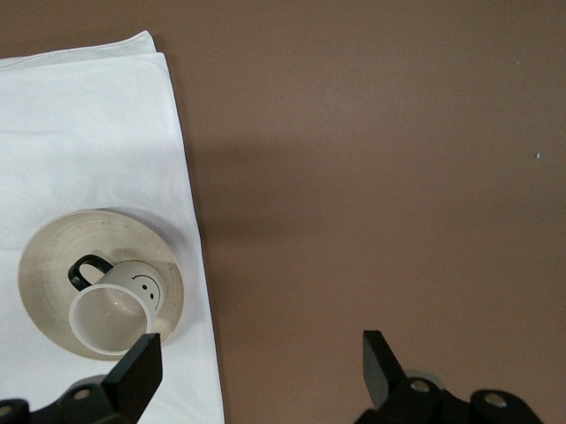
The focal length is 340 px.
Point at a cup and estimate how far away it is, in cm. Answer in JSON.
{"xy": [115, 308], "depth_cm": 49.2}
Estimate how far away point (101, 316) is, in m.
0.464
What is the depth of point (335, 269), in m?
0.497
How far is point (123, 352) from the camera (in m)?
0.427
